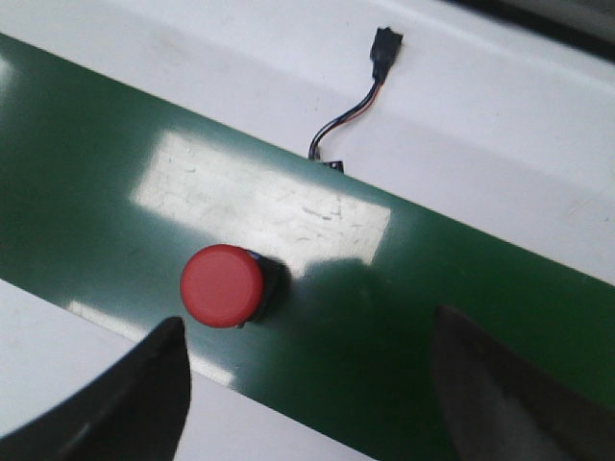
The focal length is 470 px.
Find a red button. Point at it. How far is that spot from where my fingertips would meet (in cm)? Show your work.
Where the fingertips would meet: at (316, 349), depth ~ 11.7 cm
Red button: at (221, 285), depth ~ 17.9 cm
Ahead = object depth - fingertip depth = 17.9 - 11.7 = 6.2 cm
Right of the fingertips ~ -3.5 cm
Down from the fingertips ~ -0.7 cm
Straight-line distance = sqrt(ahead**2 + right**2 + down**2) = sqrt(6.2**2 + (-3.5)**2 + (-0.7)**2) = 7.2 cm
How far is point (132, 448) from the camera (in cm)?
7.9
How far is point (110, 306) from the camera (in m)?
0.291
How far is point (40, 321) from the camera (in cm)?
36.4
